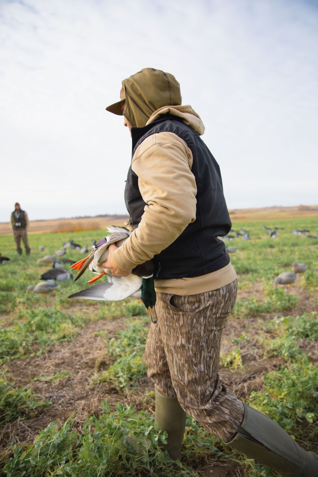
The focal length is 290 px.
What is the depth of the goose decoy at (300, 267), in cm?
641.8
